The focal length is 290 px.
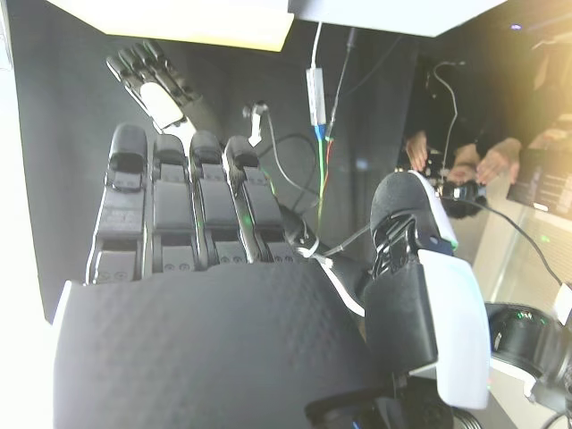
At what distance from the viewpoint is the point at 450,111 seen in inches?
42.98

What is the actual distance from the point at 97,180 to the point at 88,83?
16.5cm

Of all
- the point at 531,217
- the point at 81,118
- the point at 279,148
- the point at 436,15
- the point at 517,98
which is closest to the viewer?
the point at 436,15

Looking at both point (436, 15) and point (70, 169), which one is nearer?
point (436, 15)

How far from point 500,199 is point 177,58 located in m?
2.042

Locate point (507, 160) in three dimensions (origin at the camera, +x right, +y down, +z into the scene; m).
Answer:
(0.623, -0.200, 0.782)

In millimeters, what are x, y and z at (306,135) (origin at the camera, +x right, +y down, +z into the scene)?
(45, -232, 693)

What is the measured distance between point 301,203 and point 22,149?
0.571 metres

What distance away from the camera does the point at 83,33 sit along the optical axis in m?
0.413

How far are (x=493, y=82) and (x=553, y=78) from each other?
0.719 ft

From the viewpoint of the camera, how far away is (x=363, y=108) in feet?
2.540

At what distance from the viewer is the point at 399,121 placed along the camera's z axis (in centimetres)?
85.2

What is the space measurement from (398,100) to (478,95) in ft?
1.380

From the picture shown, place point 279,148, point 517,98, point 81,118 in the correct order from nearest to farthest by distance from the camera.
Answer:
point 81,118 → point 279,148 → point 517,98

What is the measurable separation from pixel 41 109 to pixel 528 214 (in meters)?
2.239

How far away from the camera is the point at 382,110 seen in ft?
2.647

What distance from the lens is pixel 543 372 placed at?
332 millimetres

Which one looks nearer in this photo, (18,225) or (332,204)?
(18,225)

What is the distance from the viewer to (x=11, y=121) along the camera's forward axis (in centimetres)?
37.2

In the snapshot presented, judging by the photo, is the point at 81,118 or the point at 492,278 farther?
the point at 492,278

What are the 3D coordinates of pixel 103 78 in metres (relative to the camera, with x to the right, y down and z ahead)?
(-0.304, -0.252, 0.453)

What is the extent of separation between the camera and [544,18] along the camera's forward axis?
579 mm

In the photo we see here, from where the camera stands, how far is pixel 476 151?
1089mm
